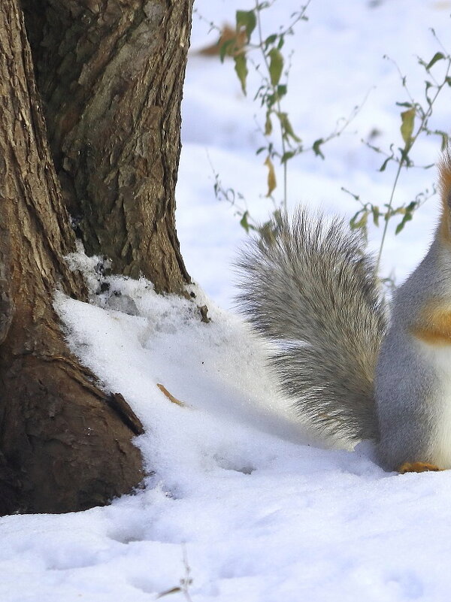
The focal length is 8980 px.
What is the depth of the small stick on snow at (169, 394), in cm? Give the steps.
Edge pixels: (156, 383), (183, 406)
Actual size: about 2.6 cm
Apparent size = sqrt((183 - 156)^2 + (406 - 383)^2) = 35 px
Depth = focal length * actual size / apparent size = 8980 * 2.6 / 35 = 667.1 cm
